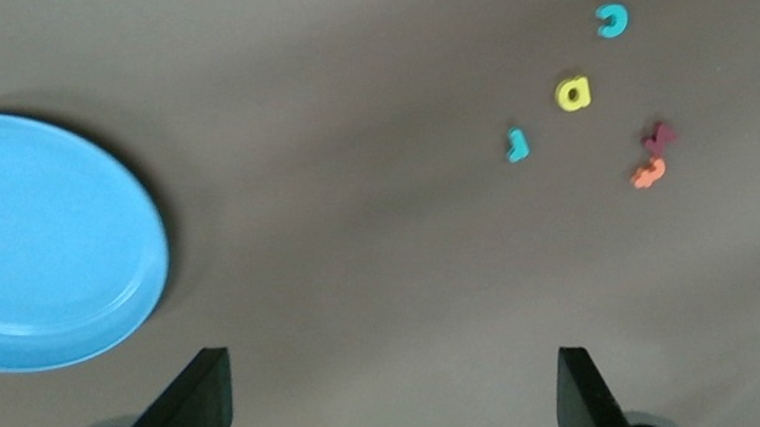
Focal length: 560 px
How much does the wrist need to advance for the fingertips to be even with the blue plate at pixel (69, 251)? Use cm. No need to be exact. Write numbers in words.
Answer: Twenty-three centimetres.
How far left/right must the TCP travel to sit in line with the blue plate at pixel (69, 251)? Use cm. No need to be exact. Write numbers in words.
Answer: Left: twenty-five centimetres.
